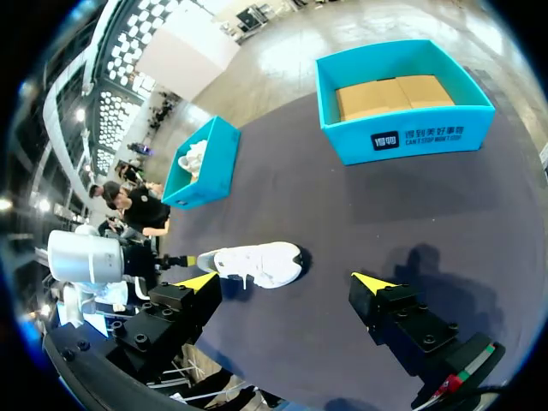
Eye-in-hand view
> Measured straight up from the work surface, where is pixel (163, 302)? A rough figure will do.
Around 14 inches
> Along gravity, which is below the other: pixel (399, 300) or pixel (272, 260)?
Pixel (272, 260)
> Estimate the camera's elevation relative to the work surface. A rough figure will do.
Around 15 inches
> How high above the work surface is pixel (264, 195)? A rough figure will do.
Around 0 inches
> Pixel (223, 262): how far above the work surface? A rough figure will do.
Around 4 inches
